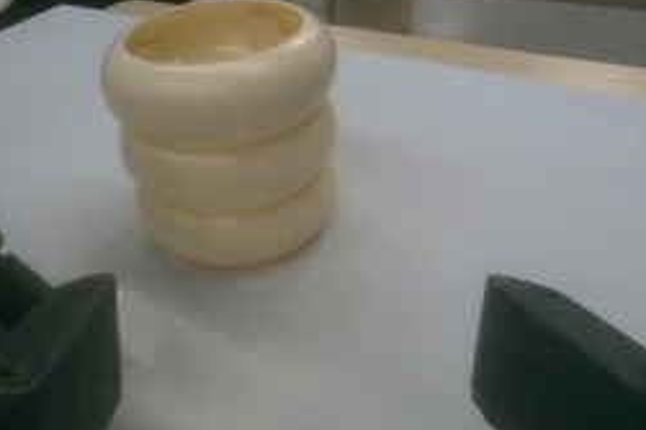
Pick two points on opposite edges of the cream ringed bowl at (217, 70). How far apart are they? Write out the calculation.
True span ≈ 9.7 cm
Opposite edges: (104, 92), (335, 54)
Span in pixels = sqrt((335 - 104)^2 + (92 - 54)^2) = 234 px
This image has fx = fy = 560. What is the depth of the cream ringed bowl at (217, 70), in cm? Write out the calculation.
Depth = focal length * true span / span in pixels = 560 * 9.7 / 234 = 23.2 cm
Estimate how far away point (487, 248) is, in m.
0.271
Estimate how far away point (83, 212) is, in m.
0.324
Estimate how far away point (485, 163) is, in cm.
32.4
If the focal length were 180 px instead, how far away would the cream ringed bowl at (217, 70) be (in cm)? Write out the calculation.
Depth = focal length * true span / span in pixels = 180 * 9.7 / 234 = 7.5 cm
